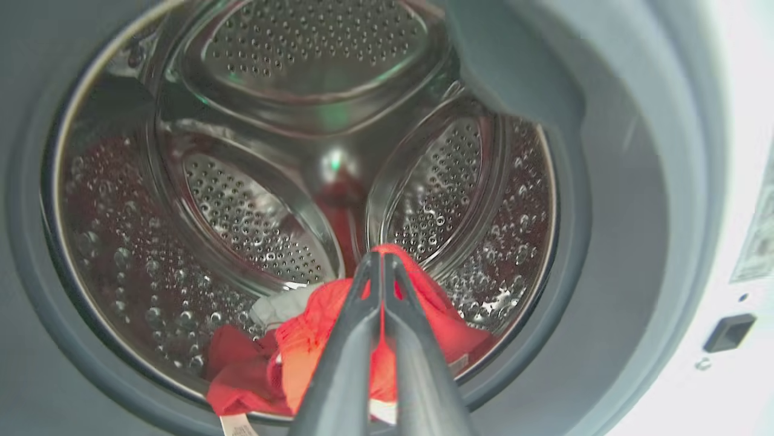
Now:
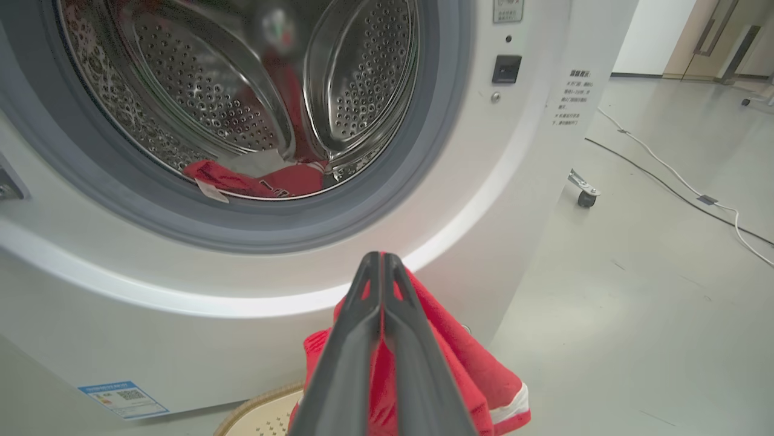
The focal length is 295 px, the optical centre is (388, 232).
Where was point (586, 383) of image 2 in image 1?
out of view
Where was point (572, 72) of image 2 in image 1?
out of view
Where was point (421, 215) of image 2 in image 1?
out of view
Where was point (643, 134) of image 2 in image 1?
hidden
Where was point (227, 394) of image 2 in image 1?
out of view
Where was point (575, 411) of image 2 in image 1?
out of view
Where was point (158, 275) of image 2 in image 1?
out of view
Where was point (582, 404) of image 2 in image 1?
out of view
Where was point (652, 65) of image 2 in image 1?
hidden
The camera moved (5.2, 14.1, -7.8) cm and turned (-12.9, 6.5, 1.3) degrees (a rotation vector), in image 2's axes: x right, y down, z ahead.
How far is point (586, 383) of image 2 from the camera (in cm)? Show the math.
Match in image 1: out of view, so can't triangulate
Estimated depth ≈ 50.3 cm
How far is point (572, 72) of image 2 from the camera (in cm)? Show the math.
Match in image 1: out of view, so can't triangulate
Estimated depth ≈ 22.7 cm
